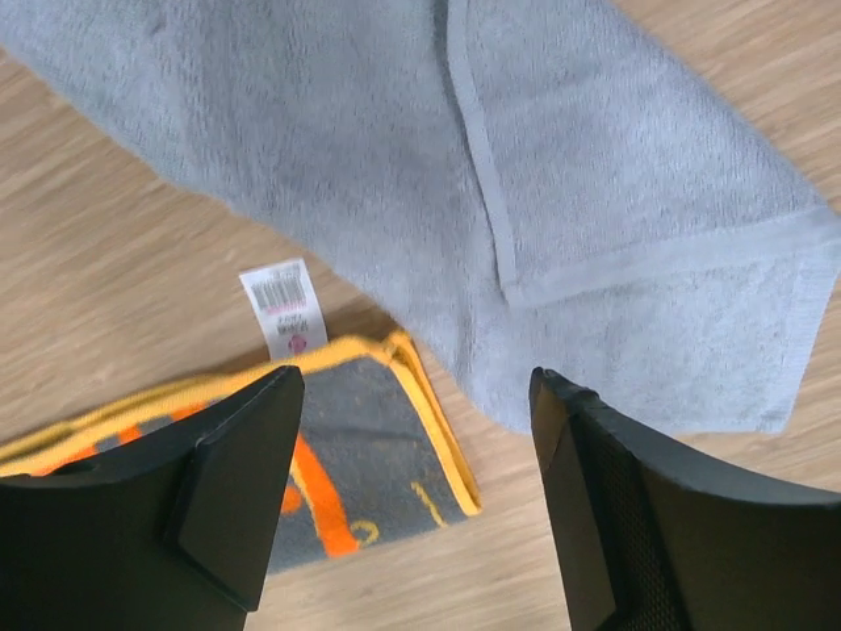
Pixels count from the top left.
Would the gripper still be short of the white tag after advancing 40 mm in the direction it points? Return a boolean. True
Estimate the straight-line distance from the gripper tips to the grey towel at (509, 167). Use a full sentence. The grey towel at (509, 167) is located 91 mm from the end effector's fingertips.
How far must I translate sideways so my jaws align with the white tag? Use a full sentence. Measured sideways from the fingers, the position of the white tag is 61 mm left.
